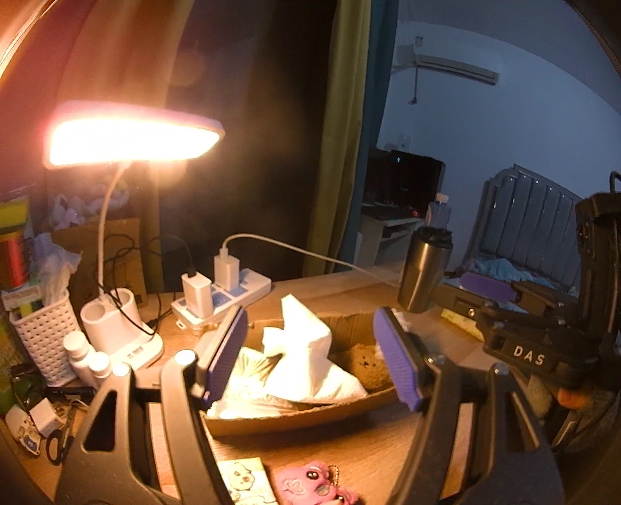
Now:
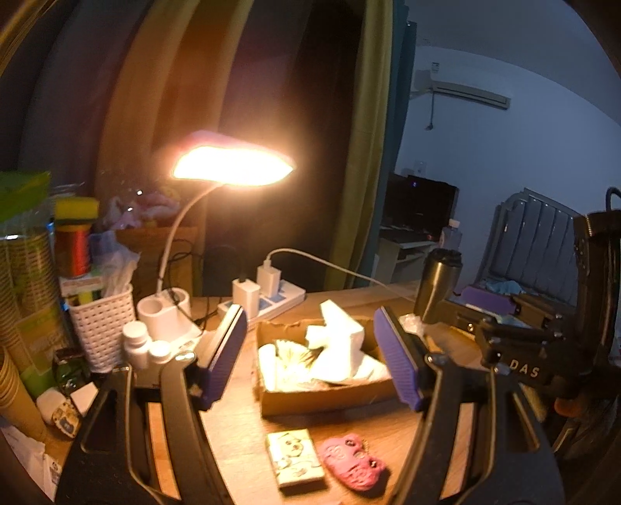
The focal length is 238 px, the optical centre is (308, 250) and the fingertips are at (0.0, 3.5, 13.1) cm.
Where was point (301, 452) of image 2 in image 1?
[252, 486]
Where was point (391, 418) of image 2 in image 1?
[367, 436]
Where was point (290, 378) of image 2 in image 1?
[242, 393]
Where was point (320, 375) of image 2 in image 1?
[276, 391]
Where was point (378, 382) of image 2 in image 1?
[349, 400]
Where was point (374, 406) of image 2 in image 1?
[347, 422]
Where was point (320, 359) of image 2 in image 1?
[277, 370]
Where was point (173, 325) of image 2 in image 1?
[119, 331]
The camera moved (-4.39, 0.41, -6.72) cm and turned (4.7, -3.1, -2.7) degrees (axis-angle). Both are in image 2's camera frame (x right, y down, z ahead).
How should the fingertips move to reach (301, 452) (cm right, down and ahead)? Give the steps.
In image 1: (252, 486)
Lens distortion: too large to triangulate
Estimated depth ≈ 17.4 cm
Right of the camera ≈ -0.7 cm
Down from the camera ≈ 20.2 cm
Offset = (right, down, depth) - fingertips = (-0.7, 20.2, 17.4) - (0.0, 3.5, 13.1) = (-0.7, 16.7, 4.3) cm
Would closing now pinch that exact spot? no
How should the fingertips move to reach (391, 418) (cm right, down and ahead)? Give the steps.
In image 1: (367, 436)
Lens distortion: too large to triangulate
Estimated depth ≈ 24.8 cm
Right of the camera ≈ 11.2 cm
Down from the camera ≈ 22.5 cm
Offset = (right, down, depth) - fingertips = (11.2, 22.5, 24.8) - (0.0, 3.5, 13.1) = (11.2, 19.0, 11.7) cm
Would closing now pinch that exact spot? no
